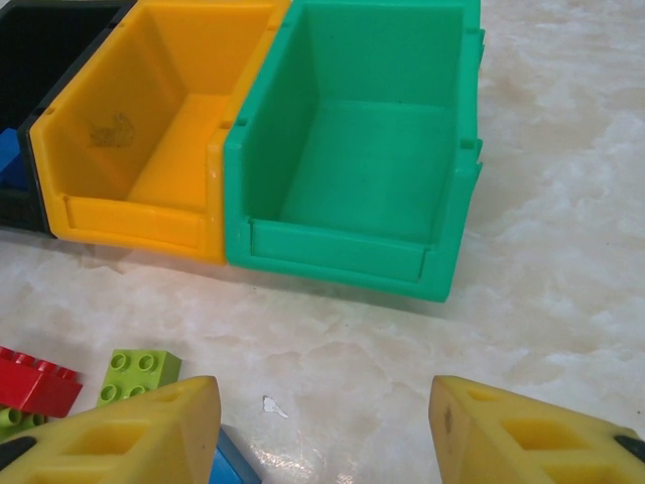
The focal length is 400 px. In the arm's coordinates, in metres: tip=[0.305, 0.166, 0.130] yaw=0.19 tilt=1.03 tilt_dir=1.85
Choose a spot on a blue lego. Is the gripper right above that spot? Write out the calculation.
Blue lego: pixel (232, 469)
Spot straight below the gripper: (359, 449)
Offset right in the picture ≈ -0.053 m
Offset up in the picture ≈ -0.010 m
Picture right, in the arm's axes = (cos(yaw), sin(yaw)) = (cos(0.19), sin(0.19)) = (0.982, 0.189)
Picture up, in the arm's axes = (-sin(yaw), cos(yaw)) = (-0.189, 0.982)
Move = offset right * picture right + offset up * picture up = -0.053 * (0.982, 0.189) + (-0.010) * (-0.189, 0.982) = (-0.050, -0.020) m
Goal = tip + move = (0.305, 0.166) + (-0.050, -0.020) = (0.255, 0.146) m
Length of the move = sqrt((-0.050)^2 + (-0.020)^2) = 0.054 m
Lined up (within 0.02 m)? 0.054 >= 0.02, so no
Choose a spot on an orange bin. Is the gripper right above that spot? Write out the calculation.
Orange bin: pixel (128, 141)
Spot straight below the gripper: (359, 449)
Offset right in the picture ≈ -0.153 m
Offset up in the picture ≈ 0.199 m
Picture right, in the arm's axes = (cos(yaw), sin(yaw)) = (cos(0.19), sin(0.19)) = (0.982, 0.189)
Picture up, in the arm's axes = (-sin(yaw), cos(yaw)) = (-0.189, 0.982)
Move = offset right * picture right + offset up * picture up = -0.153 * (0.982, 0.189) + 0.199 * (-0.189, 0.982) = (-0.188, 0.167) m
Goal = tip + move = (0.305, 0.166) + (-0.188, 0.167) = (0.117, 0.333) m
Length of the move = sqrt((-0.188)^2 + 0.167^2) = 0.251 m
Lined up (within 0.02 m)? 0.251 >= 0.02, so no
